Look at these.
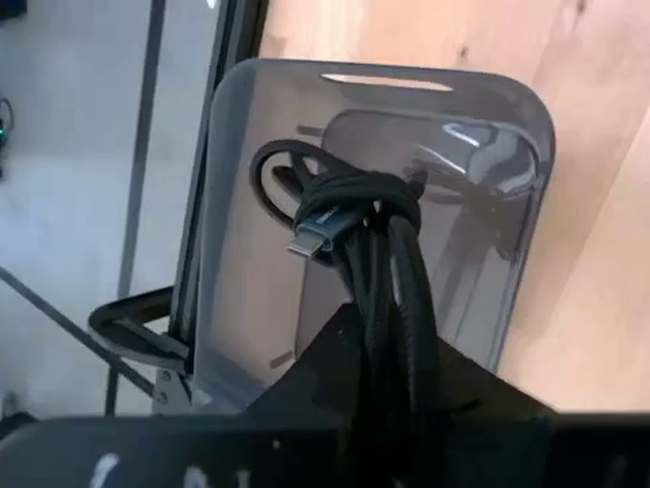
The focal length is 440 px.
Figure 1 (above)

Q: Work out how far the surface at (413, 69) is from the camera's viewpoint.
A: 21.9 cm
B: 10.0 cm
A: A
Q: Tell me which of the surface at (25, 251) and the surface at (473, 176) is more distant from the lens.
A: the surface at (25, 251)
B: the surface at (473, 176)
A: A
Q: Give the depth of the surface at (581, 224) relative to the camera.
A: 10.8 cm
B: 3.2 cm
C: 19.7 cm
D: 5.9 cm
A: C
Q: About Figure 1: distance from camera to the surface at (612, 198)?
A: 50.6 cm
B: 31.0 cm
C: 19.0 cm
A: C
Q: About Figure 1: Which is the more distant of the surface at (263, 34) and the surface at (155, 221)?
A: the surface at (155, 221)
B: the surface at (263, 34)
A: A
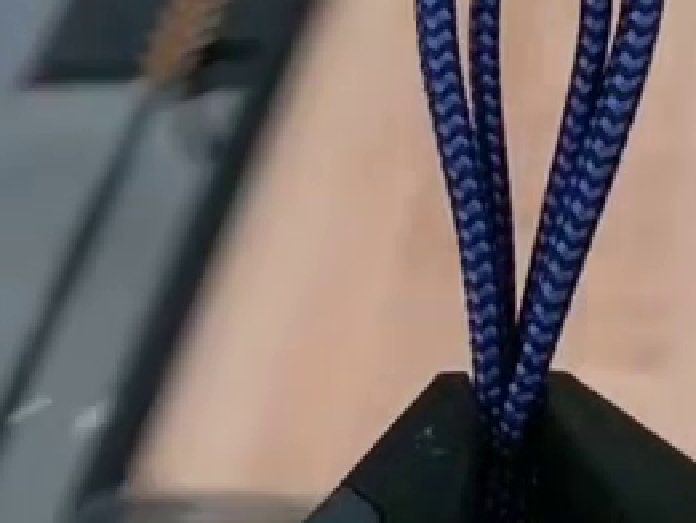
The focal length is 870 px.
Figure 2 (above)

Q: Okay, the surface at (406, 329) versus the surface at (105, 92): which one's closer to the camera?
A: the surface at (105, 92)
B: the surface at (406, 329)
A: B
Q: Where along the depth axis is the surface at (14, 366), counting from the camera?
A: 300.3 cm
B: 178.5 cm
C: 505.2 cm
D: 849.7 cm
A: B
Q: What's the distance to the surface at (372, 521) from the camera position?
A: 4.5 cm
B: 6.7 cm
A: B
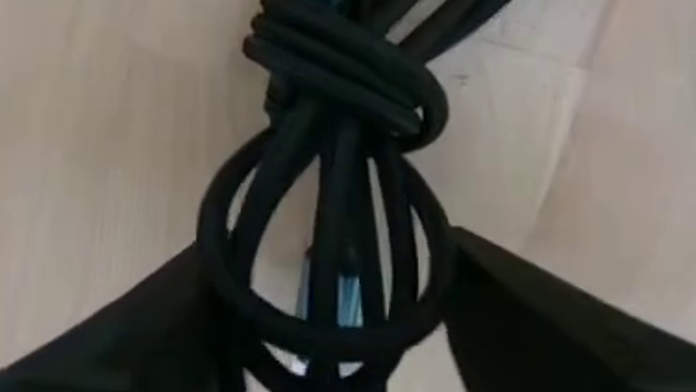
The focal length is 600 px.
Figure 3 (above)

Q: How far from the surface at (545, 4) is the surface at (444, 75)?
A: 2.3 cm.
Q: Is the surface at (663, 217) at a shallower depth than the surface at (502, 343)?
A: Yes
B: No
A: B
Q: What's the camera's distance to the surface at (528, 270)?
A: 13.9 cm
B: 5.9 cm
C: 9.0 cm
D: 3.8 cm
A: C
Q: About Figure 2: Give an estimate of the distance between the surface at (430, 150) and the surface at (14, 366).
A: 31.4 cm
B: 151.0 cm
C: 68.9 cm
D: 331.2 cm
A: B
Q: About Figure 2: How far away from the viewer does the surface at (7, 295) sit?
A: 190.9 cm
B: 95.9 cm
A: A
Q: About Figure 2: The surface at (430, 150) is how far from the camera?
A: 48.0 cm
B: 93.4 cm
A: A
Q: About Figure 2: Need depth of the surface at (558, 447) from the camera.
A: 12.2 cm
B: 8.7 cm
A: B
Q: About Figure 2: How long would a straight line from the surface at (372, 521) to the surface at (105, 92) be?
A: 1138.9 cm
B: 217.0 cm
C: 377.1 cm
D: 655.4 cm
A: B
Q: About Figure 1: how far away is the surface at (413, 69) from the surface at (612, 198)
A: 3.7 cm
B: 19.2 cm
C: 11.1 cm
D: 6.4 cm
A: C
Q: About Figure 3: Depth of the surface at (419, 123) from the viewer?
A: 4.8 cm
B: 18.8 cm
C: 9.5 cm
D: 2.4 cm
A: C
